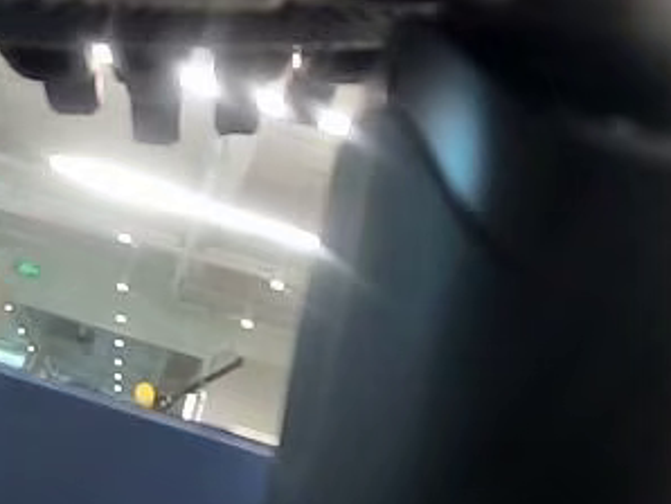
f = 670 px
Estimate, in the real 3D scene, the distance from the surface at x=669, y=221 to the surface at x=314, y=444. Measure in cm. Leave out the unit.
3.9
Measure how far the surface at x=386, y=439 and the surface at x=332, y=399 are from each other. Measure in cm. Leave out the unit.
0.8
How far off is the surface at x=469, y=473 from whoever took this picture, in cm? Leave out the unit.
5.9
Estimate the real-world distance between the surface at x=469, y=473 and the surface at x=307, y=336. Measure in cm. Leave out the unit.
2.4
